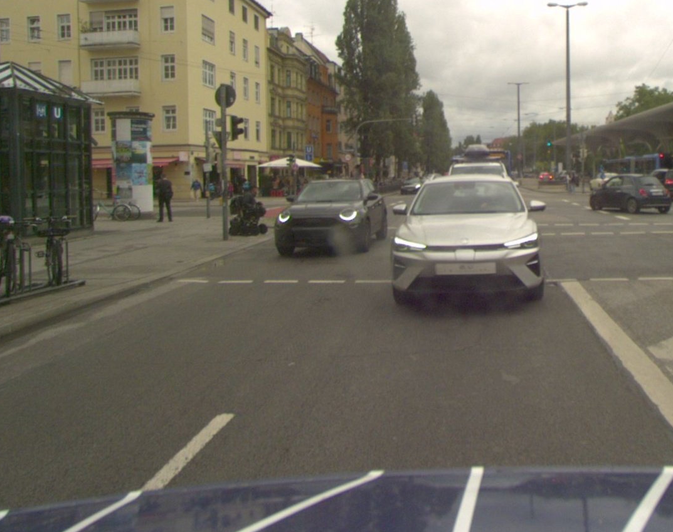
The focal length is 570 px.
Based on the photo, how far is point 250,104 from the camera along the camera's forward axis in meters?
53.7

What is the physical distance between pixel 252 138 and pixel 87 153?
3920 cm

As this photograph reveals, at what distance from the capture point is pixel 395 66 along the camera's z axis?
67.9 meters

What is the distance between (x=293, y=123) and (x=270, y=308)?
189ft

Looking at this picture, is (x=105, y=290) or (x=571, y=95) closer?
(x=105, y=290)

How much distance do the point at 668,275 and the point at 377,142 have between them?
6078cm

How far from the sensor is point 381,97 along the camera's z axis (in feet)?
220

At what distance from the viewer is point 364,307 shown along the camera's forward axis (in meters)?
7.62

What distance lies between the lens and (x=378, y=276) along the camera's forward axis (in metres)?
9.72

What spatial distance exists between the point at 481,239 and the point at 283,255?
638cm

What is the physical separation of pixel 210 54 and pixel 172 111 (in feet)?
18.5

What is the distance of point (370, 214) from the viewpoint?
12.1 metres

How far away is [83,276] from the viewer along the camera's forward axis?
11.3 m

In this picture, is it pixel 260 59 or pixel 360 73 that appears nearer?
pixel 260 59

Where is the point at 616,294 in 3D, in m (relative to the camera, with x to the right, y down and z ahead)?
(3.66, 0.42, 6.99)

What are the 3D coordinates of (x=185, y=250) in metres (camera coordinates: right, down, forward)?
(-3.26, -0.45, 14.54)

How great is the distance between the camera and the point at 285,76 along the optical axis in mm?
62348

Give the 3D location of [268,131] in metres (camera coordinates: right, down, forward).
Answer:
(-6.13, -13.32, 58.23)

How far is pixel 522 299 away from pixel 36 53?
51.2 meters

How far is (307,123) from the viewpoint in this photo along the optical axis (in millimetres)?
66295

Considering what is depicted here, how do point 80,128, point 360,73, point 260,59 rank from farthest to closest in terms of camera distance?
point 360,73, point 260,59, point 80,128

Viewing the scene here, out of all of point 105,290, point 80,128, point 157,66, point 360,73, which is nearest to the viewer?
point 105,290

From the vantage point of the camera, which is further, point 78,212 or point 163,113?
point 163,113
